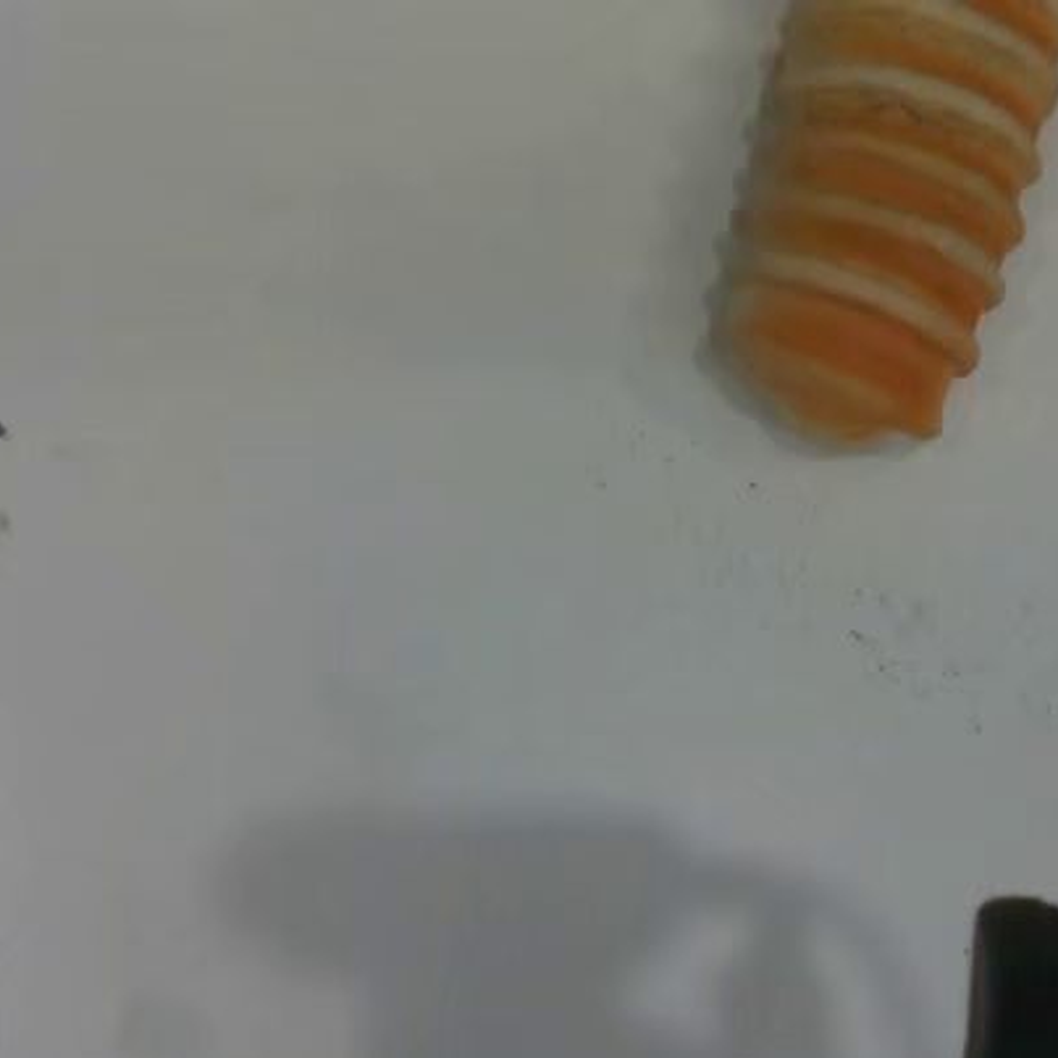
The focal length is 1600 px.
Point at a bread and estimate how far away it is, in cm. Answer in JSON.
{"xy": [891, 213], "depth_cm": 30.0}
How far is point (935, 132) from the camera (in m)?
0.302
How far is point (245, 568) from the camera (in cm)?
33.1
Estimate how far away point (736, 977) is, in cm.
33.0
